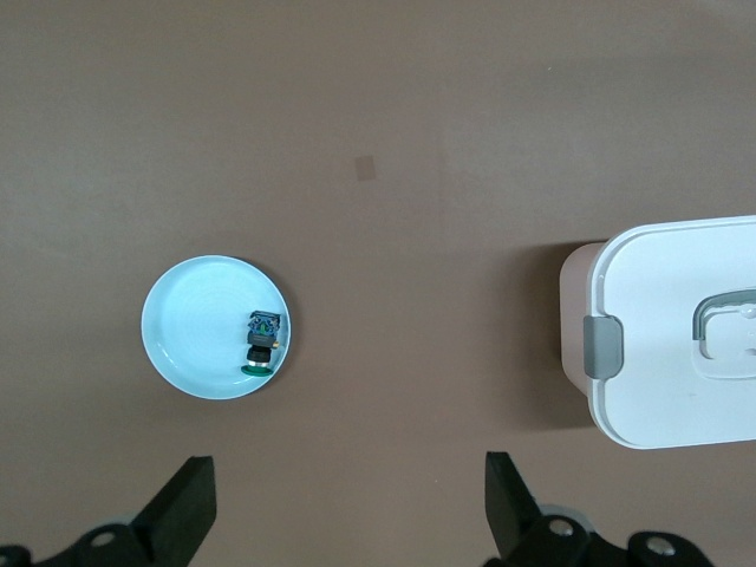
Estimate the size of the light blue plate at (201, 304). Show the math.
True span ≈ 18.4 cm
Edges: (142, 327), (289, 327)
Span in pixels = 289 − 142 = 147 px
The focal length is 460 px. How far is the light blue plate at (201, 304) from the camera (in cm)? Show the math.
Depth = focal length × true span / span in pixels = 460 × 18.4 / 147 = 57.6 cm
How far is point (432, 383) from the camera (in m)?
0.61
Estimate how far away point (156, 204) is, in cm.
57.0
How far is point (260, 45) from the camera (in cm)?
55.4
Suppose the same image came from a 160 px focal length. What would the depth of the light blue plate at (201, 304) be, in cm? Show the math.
Depth = focal length × true span / span in pixels = 160 × 18.4 / 147 = 20.0 cm
